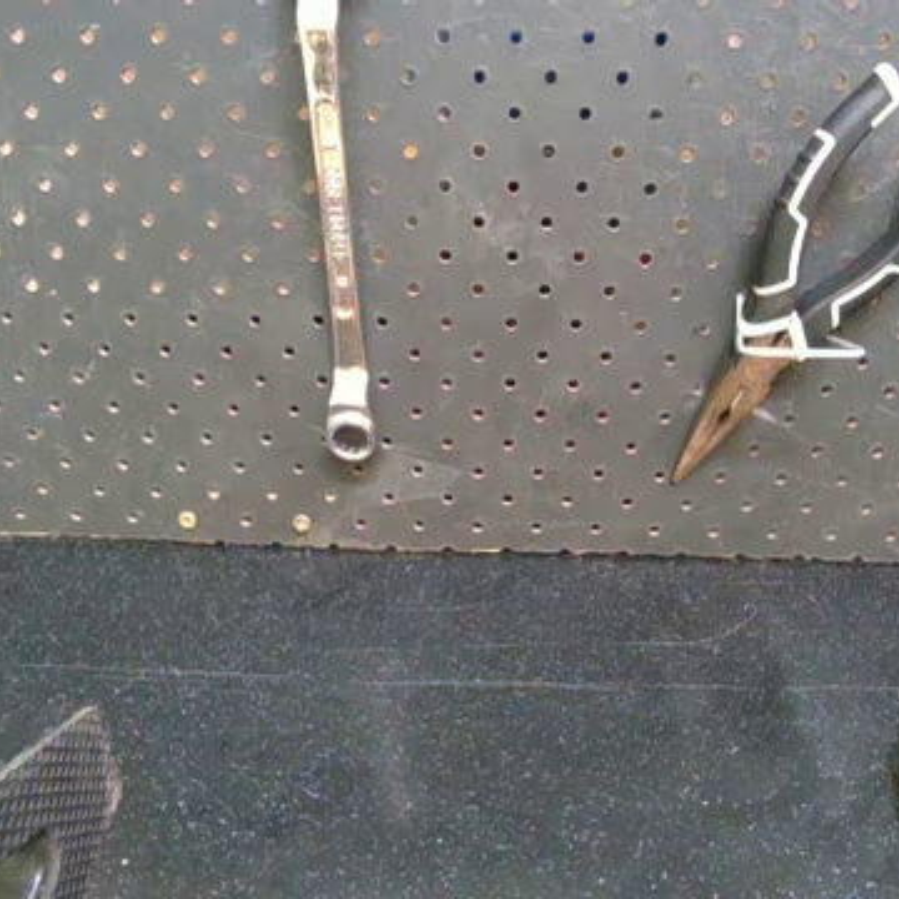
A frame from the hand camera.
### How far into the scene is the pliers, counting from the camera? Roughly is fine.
Depth: 0.30 meters.

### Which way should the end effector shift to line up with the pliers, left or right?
Right, as far as I can tell.

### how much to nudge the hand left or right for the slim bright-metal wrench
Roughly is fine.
That's 0.07 meters to the left.

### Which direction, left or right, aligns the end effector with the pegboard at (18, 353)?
Left, as far as I can tell.

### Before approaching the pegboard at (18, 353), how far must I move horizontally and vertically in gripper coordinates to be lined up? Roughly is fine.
It's 0.21 meters to the left and 0.04 meters down.

